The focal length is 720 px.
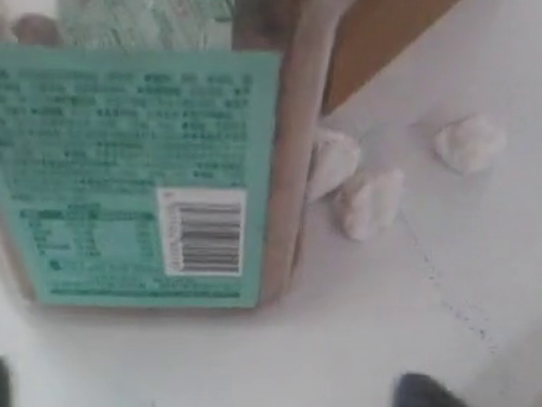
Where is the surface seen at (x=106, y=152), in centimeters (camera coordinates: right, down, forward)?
(-3.4, -1.1, 14.8)

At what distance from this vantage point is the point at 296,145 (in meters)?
0.15

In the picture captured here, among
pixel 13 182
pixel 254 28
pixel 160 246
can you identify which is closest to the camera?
pixel 254 28

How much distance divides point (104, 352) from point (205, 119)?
0.346 ft

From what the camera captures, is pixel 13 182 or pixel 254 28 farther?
pixel 13 182

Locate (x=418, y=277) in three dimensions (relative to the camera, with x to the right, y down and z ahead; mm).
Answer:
(48, 24, 240)

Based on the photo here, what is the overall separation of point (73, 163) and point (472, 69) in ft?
0.64

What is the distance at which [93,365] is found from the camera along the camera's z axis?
0.707 feet

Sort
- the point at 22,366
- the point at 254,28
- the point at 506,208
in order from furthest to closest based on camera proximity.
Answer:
the point at 506,208 > the point at 22,366 > the point at 254,28

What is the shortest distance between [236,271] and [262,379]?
0.05 metres

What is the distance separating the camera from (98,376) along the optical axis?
0.21 meters

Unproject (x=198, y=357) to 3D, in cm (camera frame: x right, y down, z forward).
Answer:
(-2.2, 4.7, 21.9)

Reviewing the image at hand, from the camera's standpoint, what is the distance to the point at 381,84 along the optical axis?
0.29m

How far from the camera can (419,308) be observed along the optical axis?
233 mm

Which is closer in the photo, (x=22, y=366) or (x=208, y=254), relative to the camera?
(x=208, y=254)

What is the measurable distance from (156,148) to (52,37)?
32mm

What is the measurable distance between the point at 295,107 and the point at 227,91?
0.01 m

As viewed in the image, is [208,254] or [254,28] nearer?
[254,28]

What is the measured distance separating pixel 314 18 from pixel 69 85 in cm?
4.7

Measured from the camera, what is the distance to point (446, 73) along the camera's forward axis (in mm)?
296

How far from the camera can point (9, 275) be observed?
189 millimetres

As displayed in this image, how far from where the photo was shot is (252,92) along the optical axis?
0.454ft

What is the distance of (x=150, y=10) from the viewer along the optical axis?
124 mm
